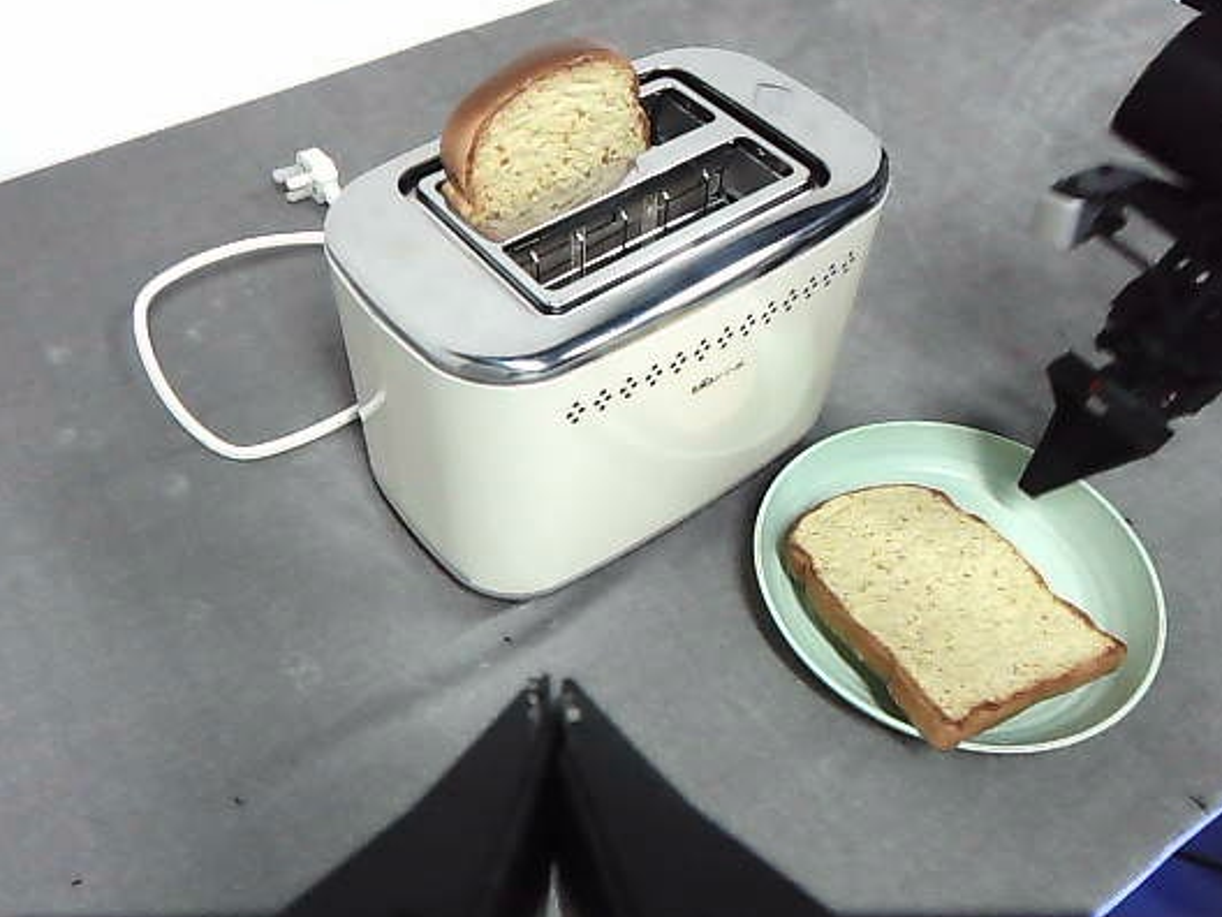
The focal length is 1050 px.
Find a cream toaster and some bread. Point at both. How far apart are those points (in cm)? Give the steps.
Cream toaster: at (568, 383), depth ≈ 41.4 cm
Bread: at (929, 593), depth ≈ 50.9 cm
Offset in the image plane ≈ 19.8 cm
Depth offset = 50.9 − 41.4 = 9.5 cm
Total distance = √(offset in the image plane² + depth offset²) = √(19.8² + 9.5²) = 22.0 cm
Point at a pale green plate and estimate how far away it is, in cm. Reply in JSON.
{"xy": [1068, 533], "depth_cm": 56.0}
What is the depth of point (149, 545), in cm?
57.0
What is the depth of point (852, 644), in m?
0.504
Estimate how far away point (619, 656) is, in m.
0.524
